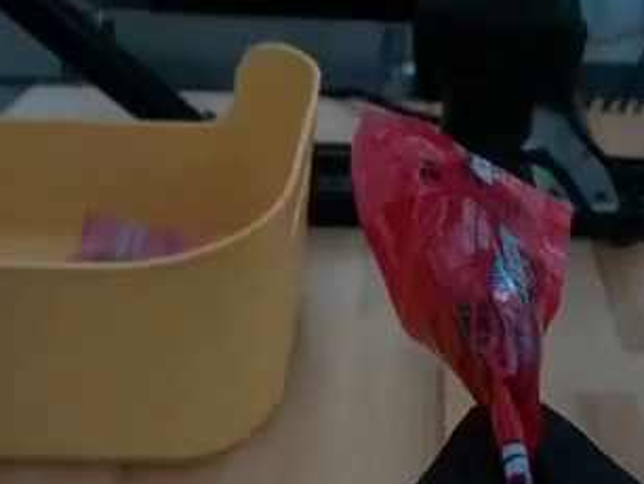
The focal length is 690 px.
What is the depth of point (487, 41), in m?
0.345
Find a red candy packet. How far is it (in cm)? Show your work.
Pixel: (468, 230)
Edges: (404, 326), (564, 262)
Size in pixels = √((564 - 404)² + (326 - 262)²) = 172 px
Real size ≈ 2.7 cm
Distance from the camera = focal length × real size / size in pixels = 690 × 2.7 / 172 = 10.8 cm
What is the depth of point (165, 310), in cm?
21.5
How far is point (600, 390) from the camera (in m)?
0.334
